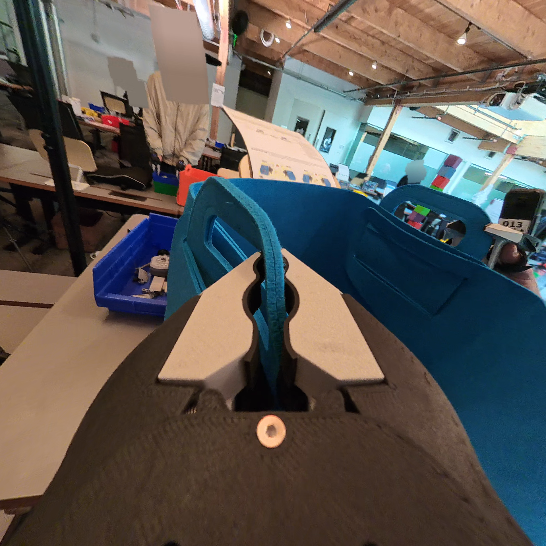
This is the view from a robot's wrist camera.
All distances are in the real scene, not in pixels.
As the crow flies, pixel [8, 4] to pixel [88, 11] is 127 cm.
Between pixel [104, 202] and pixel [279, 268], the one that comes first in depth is pixel [279, 268].
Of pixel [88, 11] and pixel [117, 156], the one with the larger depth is pixel [88, 11].
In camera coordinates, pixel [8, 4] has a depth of 425 cm.
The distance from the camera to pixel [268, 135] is 61 cm.
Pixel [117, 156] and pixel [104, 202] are 295 cm apart.
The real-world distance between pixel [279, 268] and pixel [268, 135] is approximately 62 cm.
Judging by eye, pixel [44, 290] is 82 cm from the camera.
